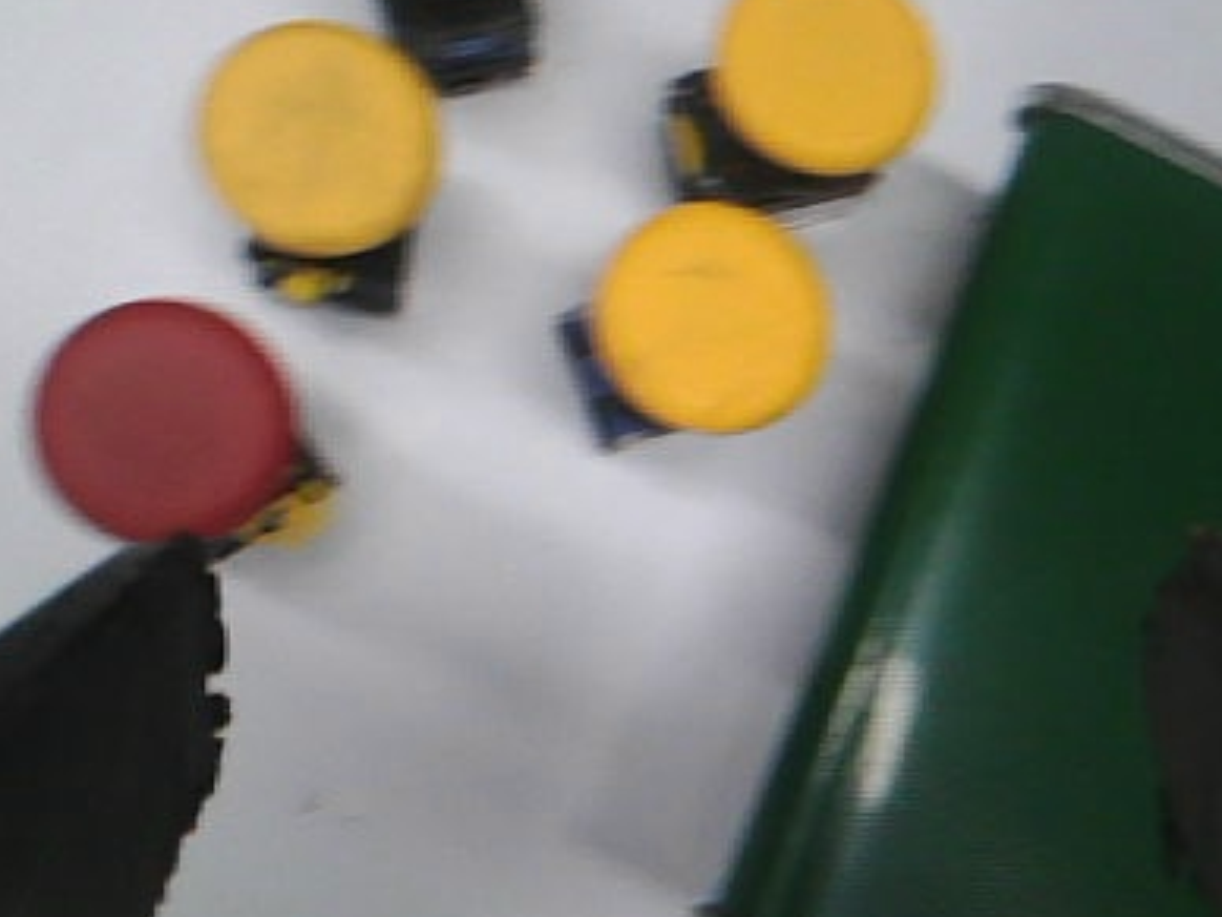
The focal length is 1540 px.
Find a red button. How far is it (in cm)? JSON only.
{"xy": [165, 408], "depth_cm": 23.4}
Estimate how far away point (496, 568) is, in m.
0.310
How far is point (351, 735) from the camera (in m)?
0.300
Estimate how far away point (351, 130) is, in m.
0.246
